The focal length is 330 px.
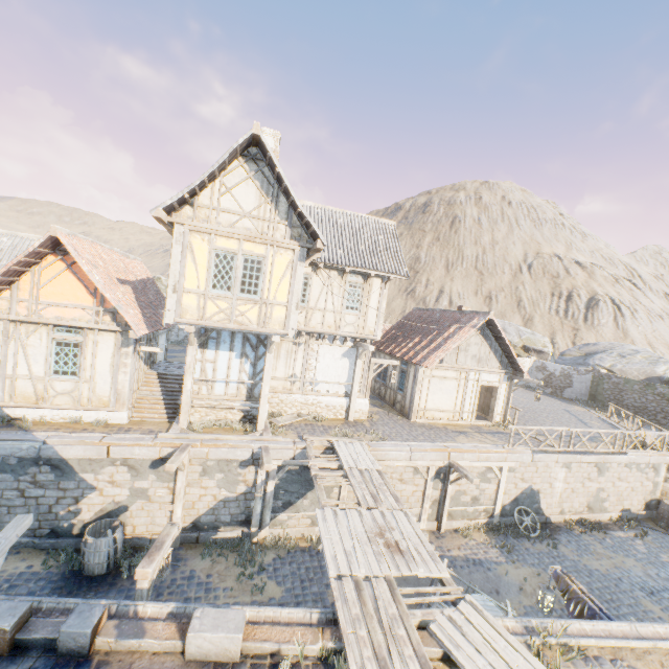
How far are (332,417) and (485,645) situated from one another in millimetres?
10970

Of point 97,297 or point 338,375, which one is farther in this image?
point 338,375

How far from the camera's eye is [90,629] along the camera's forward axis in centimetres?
444

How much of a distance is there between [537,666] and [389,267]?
13021 mm

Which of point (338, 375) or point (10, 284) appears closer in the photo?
point (10, 284)

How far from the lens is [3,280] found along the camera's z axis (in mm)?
10094

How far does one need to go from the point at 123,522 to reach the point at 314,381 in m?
8.51

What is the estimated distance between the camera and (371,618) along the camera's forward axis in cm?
533

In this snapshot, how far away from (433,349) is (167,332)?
1374 cm

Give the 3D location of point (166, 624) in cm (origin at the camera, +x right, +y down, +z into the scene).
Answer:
(-245, 424, 489)

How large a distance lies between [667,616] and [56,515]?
19.6m

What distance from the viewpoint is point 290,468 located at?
11.9 m

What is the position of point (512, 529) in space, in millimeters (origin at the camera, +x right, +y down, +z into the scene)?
(7572, 8282, 14211)

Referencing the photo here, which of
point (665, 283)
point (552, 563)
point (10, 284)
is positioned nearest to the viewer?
point (10, 284)

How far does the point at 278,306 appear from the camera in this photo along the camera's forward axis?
1124cm

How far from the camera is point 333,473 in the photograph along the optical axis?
10.1m

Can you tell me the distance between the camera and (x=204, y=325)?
1070 centimetres

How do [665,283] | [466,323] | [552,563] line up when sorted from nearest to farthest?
[552,563]
[466,323]
[665,283]

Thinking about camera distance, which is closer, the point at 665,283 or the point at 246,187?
the point at 246,187

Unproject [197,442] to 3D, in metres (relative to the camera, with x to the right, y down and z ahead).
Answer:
(-4.51, 3.55, 10.98)

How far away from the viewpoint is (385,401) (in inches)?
789

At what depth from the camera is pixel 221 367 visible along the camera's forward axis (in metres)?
13.0

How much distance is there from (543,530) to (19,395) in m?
21.2
